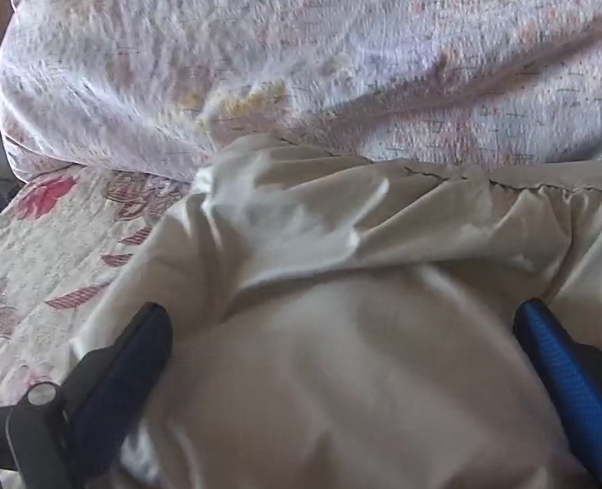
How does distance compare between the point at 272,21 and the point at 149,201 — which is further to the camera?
the point at 149,201

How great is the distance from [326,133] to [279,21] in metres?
0.06

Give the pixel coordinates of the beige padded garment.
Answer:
[346, 432]

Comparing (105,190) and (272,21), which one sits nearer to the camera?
(272,21)

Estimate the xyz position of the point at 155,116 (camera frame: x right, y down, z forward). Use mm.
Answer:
(-85, -71, 219)

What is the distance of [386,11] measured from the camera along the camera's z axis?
0.539 ft

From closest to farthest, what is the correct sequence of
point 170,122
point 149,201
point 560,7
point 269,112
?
point 560,7
point 269,112
point 170,122
point 149,201

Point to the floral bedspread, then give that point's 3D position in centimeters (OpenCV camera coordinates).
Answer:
[9, 289], at (-20.9, 3.9, 24.2)

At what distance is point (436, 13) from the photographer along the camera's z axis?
152 mm

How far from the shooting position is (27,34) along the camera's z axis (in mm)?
254

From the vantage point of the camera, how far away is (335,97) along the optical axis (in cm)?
17.6

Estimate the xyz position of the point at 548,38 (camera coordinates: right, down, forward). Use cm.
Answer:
(9.8, -8.1, 12.8)

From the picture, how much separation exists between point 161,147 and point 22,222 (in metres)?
0.17

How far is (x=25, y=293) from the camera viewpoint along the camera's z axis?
0.23m

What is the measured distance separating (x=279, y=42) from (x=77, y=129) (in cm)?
16.5

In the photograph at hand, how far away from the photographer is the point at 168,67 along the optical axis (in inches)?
8.30

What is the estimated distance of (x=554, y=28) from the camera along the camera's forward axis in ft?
0.41

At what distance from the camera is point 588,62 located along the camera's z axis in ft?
0.41

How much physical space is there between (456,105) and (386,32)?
4.6 centimetres
